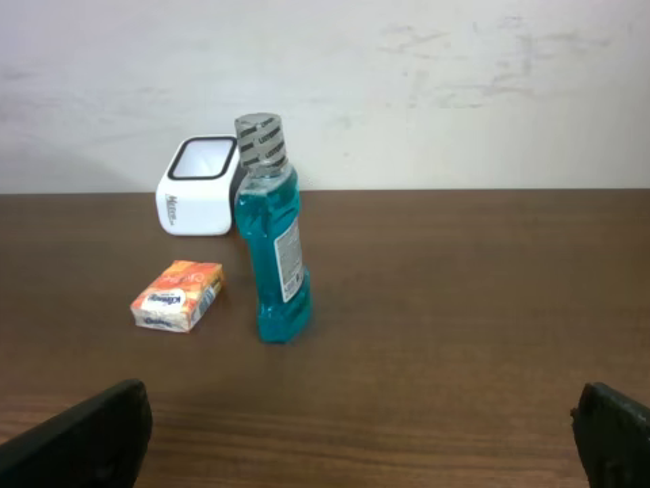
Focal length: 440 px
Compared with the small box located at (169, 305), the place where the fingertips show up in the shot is lower.
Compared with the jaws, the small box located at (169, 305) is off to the left.
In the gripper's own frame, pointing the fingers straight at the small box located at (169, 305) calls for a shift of 16.5 cm to the left and 13.4 cm down.
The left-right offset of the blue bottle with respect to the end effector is 6.2 cm to the left.
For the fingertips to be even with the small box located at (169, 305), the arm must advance 24.6 cm.
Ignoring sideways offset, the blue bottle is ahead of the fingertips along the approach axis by 21.0 cm.
